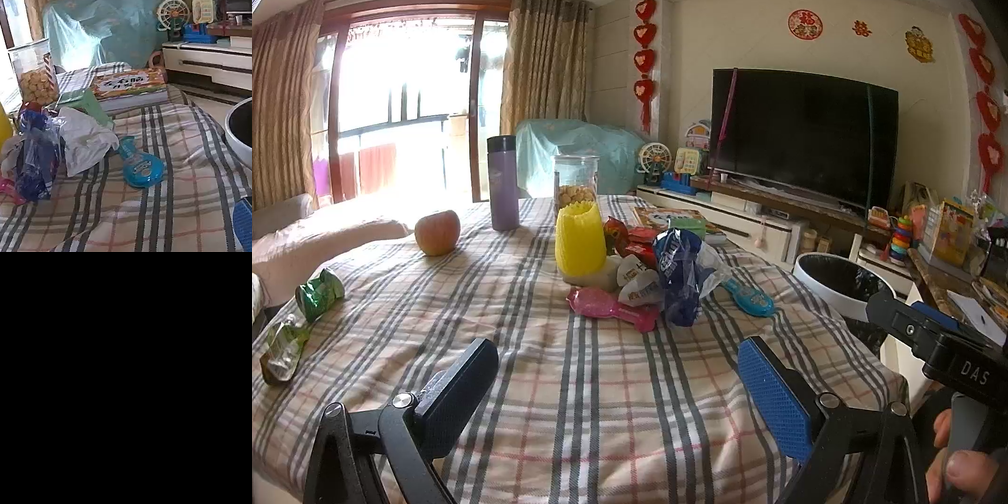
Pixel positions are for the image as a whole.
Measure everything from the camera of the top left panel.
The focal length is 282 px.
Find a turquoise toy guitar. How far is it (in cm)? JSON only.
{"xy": [141, 168], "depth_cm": 31.5}
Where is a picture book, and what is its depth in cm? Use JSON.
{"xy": [129, 84], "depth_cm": 57.7}
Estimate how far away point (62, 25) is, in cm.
233.6
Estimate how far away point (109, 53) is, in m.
1.96
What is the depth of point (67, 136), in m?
0.34
